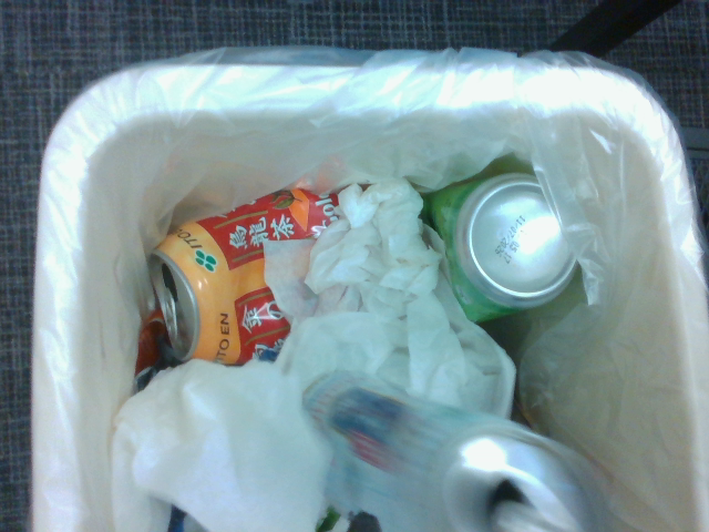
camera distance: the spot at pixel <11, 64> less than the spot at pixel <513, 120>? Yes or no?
No.
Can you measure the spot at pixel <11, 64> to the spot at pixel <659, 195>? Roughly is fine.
49 cm.
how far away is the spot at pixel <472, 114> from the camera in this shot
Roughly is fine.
28 cm.
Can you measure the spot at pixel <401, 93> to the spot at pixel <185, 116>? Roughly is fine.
9 cm.
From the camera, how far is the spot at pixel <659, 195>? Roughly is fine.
27 cm.
